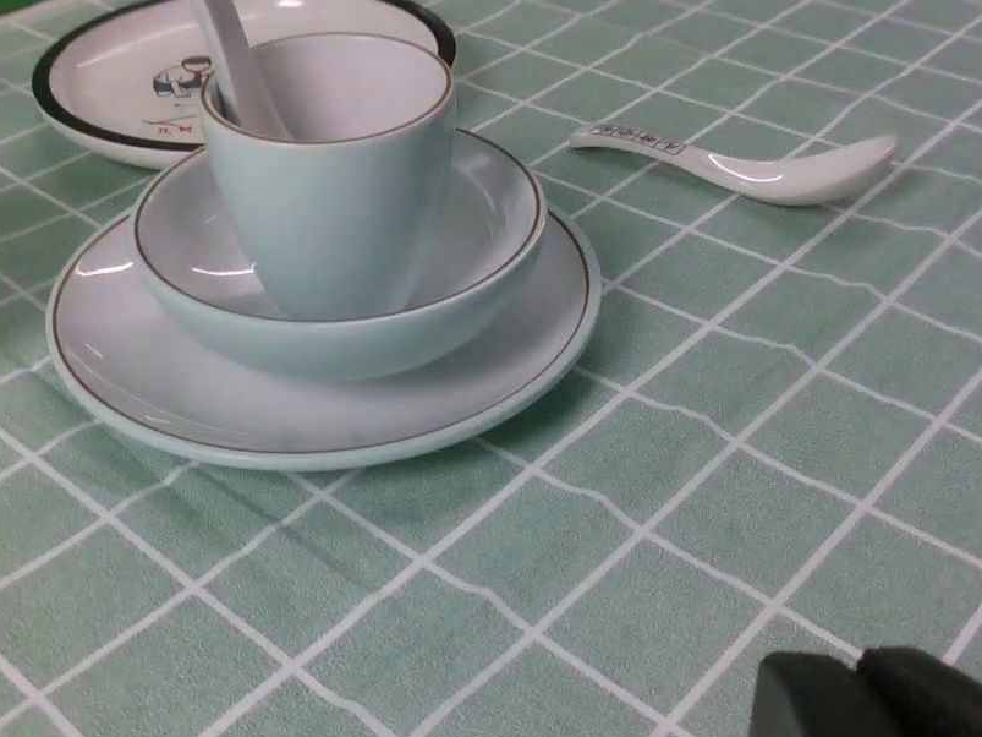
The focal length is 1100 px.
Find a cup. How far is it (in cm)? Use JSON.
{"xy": [332, 194], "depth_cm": 30.2}
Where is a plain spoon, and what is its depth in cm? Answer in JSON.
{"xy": [815, 179], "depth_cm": 41.1}
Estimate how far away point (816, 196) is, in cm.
41.2
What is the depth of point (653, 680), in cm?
26.6
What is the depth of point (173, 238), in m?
0.35
